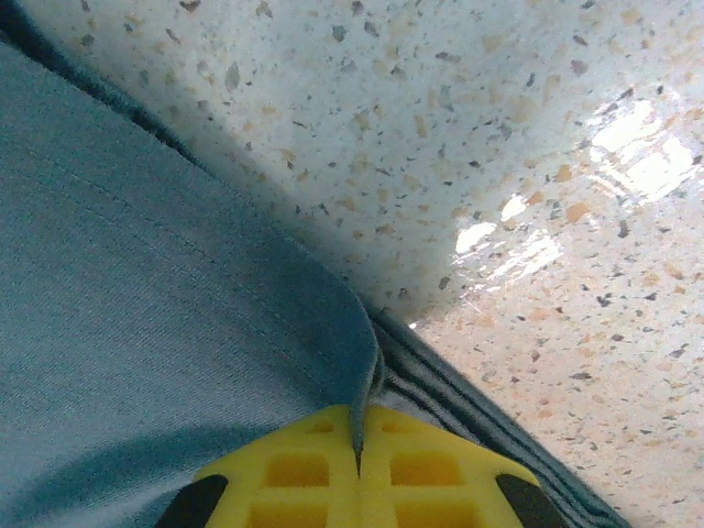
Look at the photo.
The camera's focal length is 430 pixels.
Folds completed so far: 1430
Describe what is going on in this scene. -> A yellow two-fingered gripper is at the edge of a folded blue-green cloth, with a bit of the fabric between its fingers. The cloth has visible stitching and lies on a pale, shiny surface speckled with grey and tan flecks.
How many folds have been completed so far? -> So far, 1430 folds have been completed.
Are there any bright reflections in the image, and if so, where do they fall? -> Yes, bright glare shows on the shiny speckled surface toward the right side.
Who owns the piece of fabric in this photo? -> Can't tell from the photo.
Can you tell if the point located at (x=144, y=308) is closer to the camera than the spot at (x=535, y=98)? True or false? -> False.
